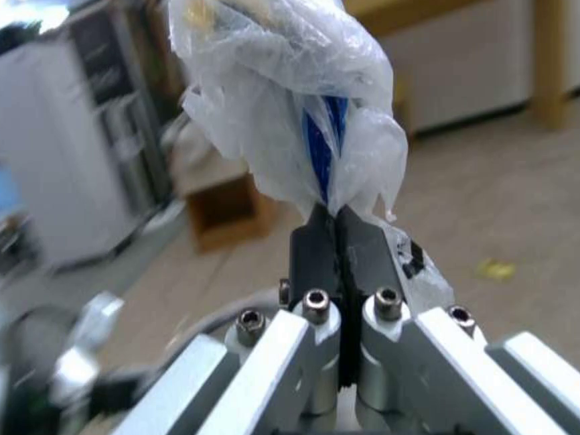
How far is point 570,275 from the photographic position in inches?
33.54

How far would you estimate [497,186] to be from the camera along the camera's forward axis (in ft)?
4.312

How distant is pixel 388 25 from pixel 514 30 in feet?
2.435

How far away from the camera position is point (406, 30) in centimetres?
207.8

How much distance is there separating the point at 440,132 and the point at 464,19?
530mm

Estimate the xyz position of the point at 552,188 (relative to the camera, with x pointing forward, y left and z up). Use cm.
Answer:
(118.5, -98.6, 8.1)

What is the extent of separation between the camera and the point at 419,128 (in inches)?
86.75

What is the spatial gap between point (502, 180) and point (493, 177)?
1.81 inches

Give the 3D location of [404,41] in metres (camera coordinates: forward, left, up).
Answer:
(2.098, -0.745, 0.857)

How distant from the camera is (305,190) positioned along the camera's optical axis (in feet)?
0.427

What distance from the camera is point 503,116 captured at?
1.895 meters

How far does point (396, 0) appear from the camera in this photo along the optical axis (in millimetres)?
1883

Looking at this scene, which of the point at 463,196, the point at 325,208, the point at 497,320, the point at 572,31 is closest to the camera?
the point at 325,208

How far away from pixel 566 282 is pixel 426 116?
148.9cm

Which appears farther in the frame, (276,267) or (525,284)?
(276,267)

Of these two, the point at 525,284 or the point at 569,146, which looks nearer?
the point at 525,284

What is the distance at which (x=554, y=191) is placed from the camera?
116.5cm

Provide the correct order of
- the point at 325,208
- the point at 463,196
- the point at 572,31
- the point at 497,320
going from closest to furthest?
the point at 325,208 → the point at 497,320 → the point at 463,196 → the point at 572,31

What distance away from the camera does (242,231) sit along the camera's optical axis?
177.9 centimetres

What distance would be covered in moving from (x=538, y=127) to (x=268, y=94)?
2.013m

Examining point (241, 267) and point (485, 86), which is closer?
point (241, 267)

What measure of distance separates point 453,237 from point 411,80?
1.260 metres

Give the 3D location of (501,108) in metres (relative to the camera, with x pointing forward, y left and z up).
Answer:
(2.024, -1.351, 0.522)
